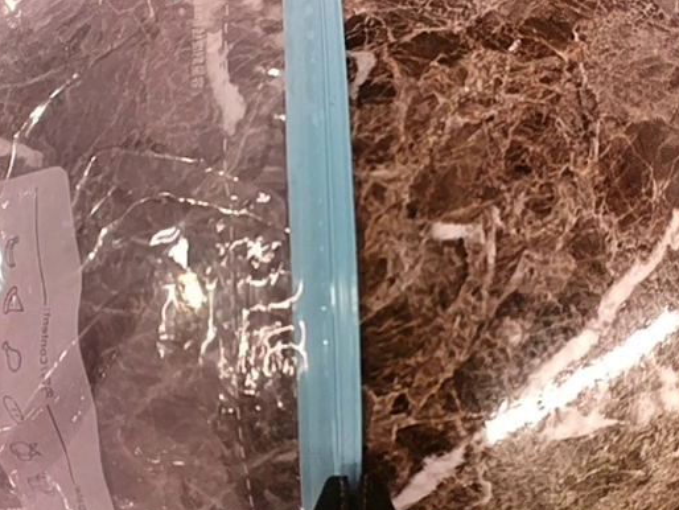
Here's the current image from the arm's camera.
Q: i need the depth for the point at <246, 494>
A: 0.098 metres.
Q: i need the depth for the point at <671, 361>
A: 0.090 metres.
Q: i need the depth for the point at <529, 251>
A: 0.092 metres.
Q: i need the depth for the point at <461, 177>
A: 0.093 metres.
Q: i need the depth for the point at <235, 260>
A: 0.096 metres.
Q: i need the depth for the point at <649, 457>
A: 0.091 metres.
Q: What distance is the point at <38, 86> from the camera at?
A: 0.098 metres.
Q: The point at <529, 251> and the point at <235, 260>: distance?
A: 0.063 metres.
